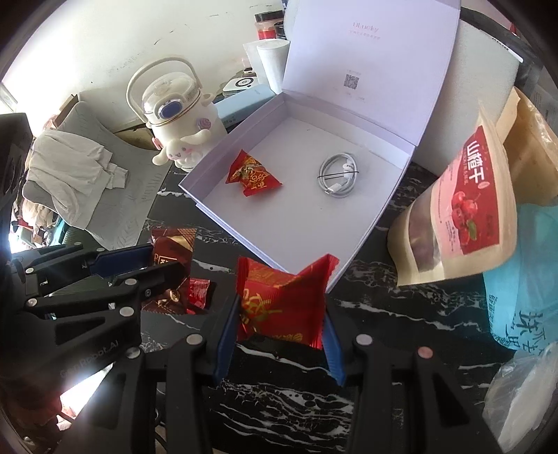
Question: In this image, which is closer: the white box at (325, 233) or the red snack packet at (279, 297)? Reply in plain English.
Answer: Closer: the red snack packet

Question: Which sits further from the lens, the point at (178, 242) or the point at (225, 196)? Reply in plain English.
Answer: My answer is the point at (225, 196).

Question: Depth estimate for the chocolate packet at (171, 251), please. (Unit: cm) Reply in plain English.
Answer: The chocolate packet at (171, 251) sits about 14.4 cm away.

Question: Identify whichever of the point at (196, 160) and the point at (298, 373) lies farther from the camera. Reply in plain English.
Answer: Probably the point at (196, 160).

Question: Tell me the distance between the camera and the point at (224, 252). (Unit: cm) Reply in plain English.
Answer: About 26.6 cm from the camera.

